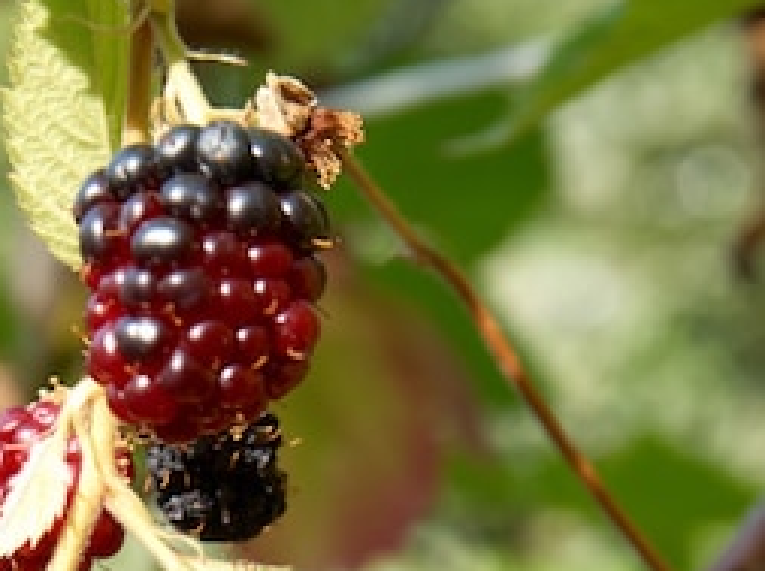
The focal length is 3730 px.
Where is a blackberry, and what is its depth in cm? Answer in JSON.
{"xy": [201, 276], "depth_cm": 25.3}
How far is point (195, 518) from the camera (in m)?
0.274
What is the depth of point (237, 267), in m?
0.255
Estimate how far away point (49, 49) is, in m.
0.272
